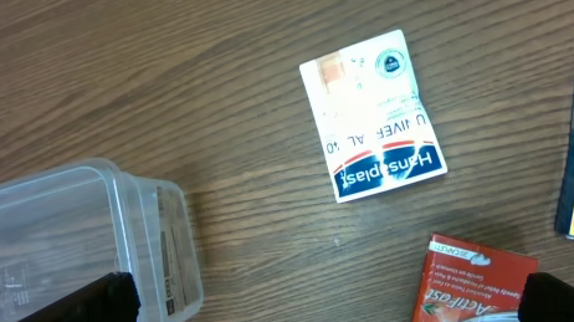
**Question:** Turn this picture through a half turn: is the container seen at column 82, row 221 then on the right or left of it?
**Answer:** Right.

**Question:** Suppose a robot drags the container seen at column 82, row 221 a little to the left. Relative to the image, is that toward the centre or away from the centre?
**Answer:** Away from the centre.

